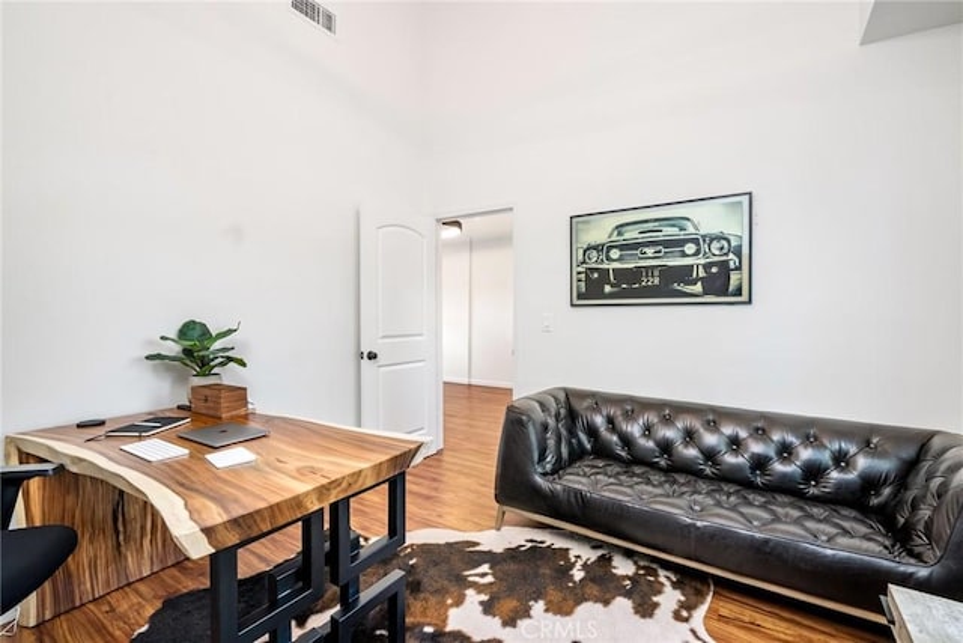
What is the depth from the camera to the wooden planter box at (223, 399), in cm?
202.1
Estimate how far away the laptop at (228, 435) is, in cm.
163.8
